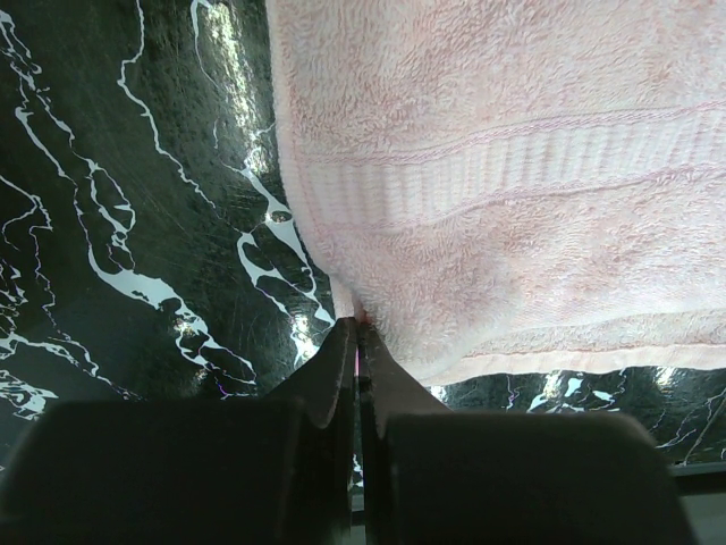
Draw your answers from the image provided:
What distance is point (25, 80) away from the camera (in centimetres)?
12.4

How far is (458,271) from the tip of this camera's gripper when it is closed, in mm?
41

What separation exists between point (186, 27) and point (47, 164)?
6.5 centimetres

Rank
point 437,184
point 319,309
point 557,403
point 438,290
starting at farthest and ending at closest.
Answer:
point 557,403 → point 319,309 → point 438,290 → point 437,184

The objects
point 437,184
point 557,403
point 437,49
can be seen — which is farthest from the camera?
point 557,403

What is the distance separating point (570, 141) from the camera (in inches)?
5.13

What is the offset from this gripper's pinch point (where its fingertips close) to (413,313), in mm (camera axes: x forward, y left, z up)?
(11, -20, 6)

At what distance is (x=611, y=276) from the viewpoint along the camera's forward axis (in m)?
0.16

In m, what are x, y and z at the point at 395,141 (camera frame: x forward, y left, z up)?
(0.128, -0.009, 0.039)

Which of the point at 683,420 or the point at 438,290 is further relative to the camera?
the point at 683,420

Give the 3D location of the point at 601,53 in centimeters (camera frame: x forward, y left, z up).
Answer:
(11.7, -6.4, 6.0)

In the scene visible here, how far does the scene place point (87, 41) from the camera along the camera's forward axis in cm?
11.9

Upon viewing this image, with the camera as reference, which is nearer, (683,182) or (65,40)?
(65,40)

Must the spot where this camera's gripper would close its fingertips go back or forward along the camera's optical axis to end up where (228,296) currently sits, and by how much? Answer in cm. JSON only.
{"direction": "forward", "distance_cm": 2.5}

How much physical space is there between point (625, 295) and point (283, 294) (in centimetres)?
13.3

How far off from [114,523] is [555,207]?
14.5cm

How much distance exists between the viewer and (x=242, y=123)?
13.4cm

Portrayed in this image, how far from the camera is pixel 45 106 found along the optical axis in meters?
0.13

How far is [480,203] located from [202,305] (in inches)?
4.46

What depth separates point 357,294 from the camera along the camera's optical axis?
155 millimetres

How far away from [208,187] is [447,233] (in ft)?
0.27

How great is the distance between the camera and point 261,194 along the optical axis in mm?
148

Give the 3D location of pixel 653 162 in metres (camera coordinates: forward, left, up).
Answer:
(0.137, -0.091, 0.036)

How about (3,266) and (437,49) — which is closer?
(437,49)

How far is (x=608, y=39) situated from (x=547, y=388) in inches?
6.26

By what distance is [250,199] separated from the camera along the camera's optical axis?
149 millimetres

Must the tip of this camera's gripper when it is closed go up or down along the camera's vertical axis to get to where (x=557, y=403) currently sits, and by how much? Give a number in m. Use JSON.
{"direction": "down", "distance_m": 0.046}
